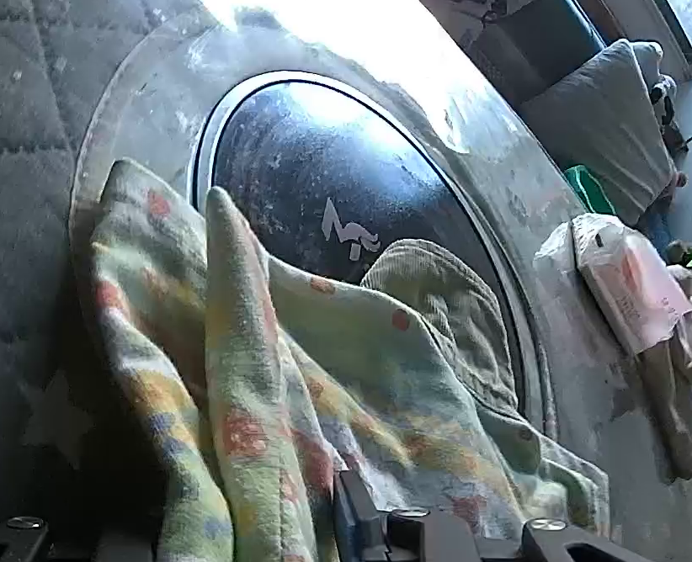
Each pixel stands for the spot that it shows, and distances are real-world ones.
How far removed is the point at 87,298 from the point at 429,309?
164 millimetres

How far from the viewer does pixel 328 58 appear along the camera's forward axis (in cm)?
33.6

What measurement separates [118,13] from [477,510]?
23.1 cm

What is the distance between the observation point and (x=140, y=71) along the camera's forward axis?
0.215 m

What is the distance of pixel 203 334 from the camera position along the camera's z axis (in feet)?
0.508

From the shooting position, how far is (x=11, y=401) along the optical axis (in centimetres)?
13.2

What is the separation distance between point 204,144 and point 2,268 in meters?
0.103

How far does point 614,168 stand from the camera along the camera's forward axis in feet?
6.401

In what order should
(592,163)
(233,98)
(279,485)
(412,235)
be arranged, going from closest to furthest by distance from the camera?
(279,485) < (233,98) < (412,235) < (592,163)

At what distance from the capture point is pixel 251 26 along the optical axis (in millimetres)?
289

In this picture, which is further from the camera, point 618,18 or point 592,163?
point 618,18

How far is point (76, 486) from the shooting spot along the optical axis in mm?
136

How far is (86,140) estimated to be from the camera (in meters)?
0.183

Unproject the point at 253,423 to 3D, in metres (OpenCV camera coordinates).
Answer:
(-0.019, 0.030, 0.130)

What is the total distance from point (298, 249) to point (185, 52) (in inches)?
3.72

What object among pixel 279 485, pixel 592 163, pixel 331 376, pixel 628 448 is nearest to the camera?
pixel 279 485

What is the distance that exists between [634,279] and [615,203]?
1.625 metres

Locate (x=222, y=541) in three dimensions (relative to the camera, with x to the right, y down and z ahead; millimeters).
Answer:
(-22, 47, 105)

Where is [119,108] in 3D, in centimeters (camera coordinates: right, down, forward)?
(-7.6, -6.0, 19.9)

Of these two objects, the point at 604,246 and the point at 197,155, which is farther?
the point at 604,246

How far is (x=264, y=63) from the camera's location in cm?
28.5

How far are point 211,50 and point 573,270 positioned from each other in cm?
38.0

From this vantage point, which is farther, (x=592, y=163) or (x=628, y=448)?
(x=592, y=163)
